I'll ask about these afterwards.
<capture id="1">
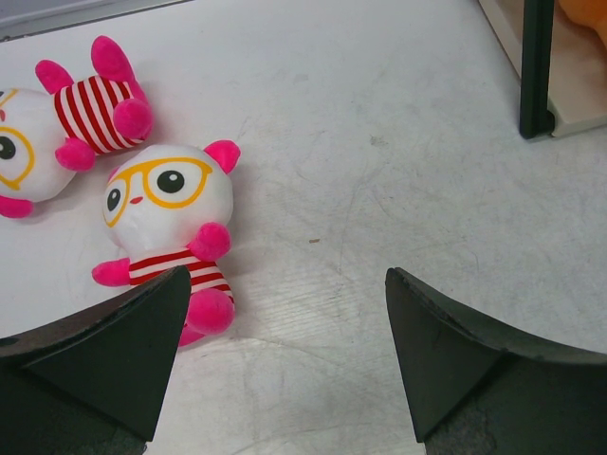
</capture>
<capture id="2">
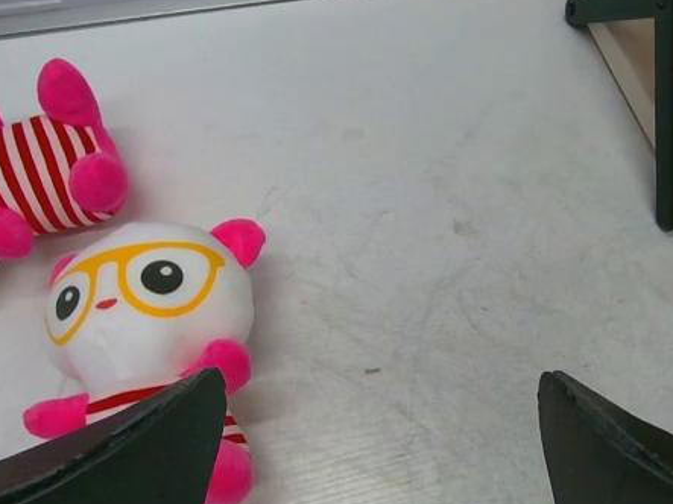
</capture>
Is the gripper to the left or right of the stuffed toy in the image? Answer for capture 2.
right
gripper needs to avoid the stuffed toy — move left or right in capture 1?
right
